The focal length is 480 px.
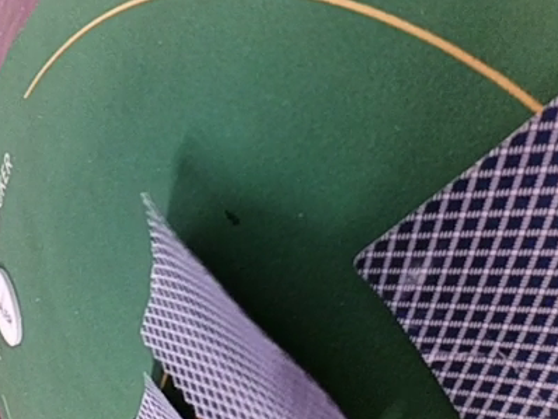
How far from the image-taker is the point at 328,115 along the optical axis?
0.10 meters

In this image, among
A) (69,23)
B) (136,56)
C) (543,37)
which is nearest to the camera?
(543,37)

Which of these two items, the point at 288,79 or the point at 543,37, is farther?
the point at 288,79

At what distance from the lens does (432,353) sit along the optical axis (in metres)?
0.09

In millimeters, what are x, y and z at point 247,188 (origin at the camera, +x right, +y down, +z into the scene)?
(-8, -5, 116)

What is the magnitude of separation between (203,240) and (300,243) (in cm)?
3.3

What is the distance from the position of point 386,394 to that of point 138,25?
0.13 meters

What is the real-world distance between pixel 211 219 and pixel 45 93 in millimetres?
115

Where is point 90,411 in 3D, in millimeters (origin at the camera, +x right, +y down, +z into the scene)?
(-87, 91, 193)

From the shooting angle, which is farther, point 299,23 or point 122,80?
point 122,80

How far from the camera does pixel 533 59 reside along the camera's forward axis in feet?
0.23

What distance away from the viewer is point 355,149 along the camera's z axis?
0.10 metres

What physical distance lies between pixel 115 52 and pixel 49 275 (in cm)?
10.9

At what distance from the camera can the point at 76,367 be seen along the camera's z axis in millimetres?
195

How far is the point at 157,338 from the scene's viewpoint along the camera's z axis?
140 millimetres

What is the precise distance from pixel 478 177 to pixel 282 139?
1.90 inches

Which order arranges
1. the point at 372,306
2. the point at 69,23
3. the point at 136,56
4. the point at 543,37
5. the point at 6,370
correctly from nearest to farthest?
the point at 543,37 < the point at 372,306 < the point at 136,56 < the point at 69,23 < the point at 6,370

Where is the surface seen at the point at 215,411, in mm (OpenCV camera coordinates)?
(-18, 56, 123)

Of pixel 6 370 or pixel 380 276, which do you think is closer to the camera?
pixel 380 276

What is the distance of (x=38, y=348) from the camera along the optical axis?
0.22 meters

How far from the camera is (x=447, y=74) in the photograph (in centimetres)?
8.2

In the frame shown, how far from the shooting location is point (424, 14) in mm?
83

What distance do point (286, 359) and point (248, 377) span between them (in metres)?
0.01
